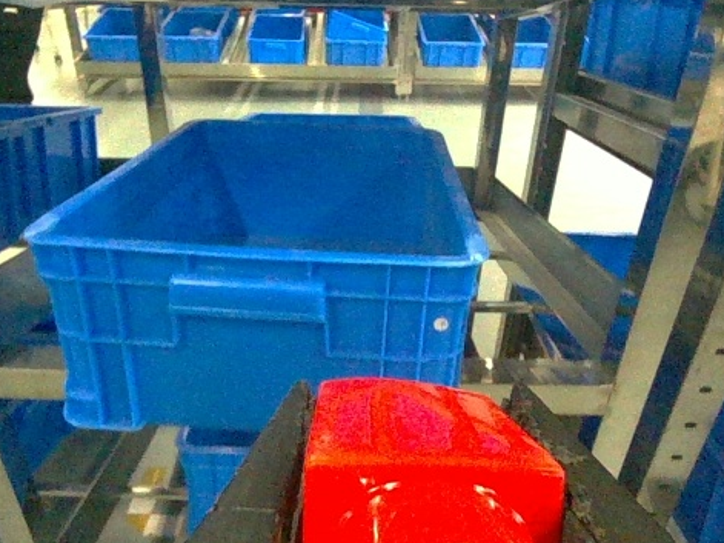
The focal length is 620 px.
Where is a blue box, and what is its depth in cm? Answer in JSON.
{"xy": [179, 274], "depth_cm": 41.9}
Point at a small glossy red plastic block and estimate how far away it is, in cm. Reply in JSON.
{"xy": [431, 454], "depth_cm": 7.3}
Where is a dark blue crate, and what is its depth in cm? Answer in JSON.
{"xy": [206, 451], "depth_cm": 83.3}
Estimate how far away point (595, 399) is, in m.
0.590
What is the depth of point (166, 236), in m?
0.684
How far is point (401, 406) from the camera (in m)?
0.084
